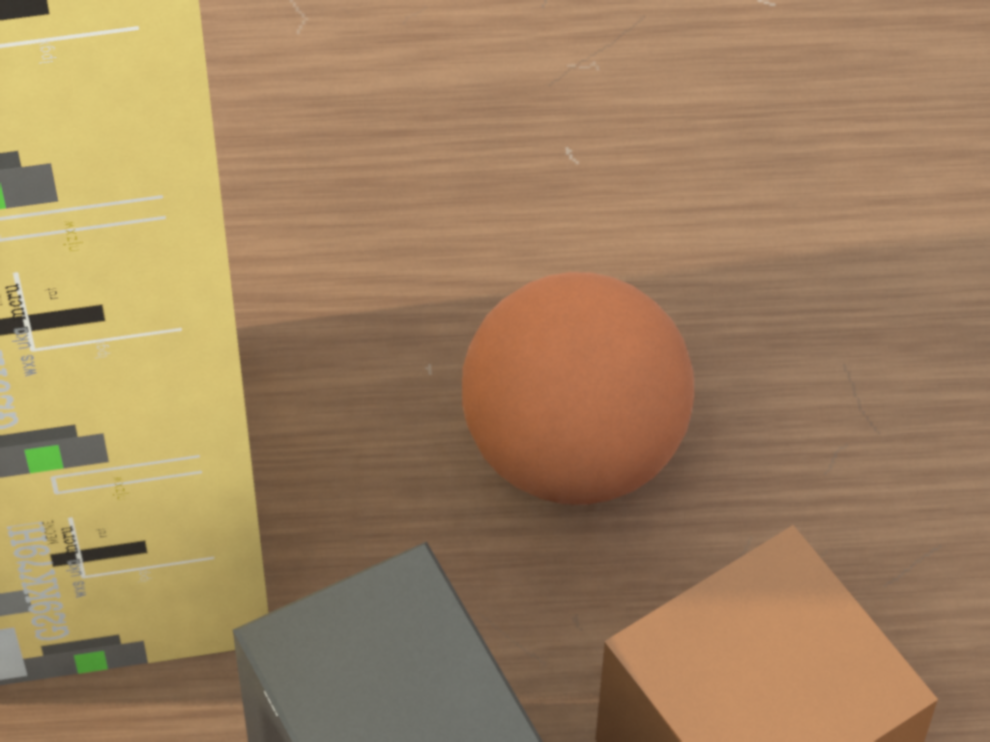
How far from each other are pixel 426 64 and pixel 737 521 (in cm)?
12.2

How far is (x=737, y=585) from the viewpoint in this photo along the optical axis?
51.9cm

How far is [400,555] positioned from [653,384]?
0.232 ft

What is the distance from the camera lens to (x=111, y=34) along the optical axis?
1.305 ft

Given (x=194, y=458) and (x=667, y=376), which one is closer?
(x=194, y=458)

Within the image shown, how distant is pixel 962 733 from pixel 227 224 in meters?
0.17

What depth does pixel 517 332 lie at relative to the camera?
1.790 feet

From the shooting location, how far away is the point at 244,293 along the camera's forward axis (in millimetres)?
596

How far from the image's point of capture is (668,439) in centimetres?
55.0

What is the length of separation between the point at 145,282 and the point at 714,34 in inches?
8.43

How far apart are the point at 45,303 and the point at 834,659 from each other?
0.494 ft

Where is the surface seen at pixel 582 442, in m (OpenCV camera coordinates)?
(0.016, 0.013, 0.542)

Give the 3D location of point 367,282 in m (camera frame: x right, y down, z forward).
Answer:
(-0.025, -0.017, 0.598)

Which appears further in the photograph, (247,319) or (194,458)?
(247,319)

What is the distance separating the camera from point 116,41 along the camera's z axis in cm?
39.9

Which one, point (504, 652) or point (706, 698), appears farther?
point (504, 652)

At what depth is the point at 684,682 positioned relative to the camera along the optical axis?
20.07 inches

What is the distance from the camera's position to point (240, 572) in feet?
1.74

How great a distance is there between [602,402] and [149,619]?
89 mm

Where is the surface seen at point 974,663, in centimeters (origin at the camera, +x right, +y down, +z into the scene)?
(8.7, 5.3, 55.6)

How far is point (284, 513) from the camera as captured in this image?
57.1 cm

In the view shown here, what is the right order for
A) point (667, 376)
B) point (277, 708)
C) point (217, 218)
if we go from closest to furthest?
point (217, 218)
point (277, 708)
point (667, 376)

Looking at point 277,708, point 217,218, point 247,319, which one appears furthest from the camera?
point 247,319
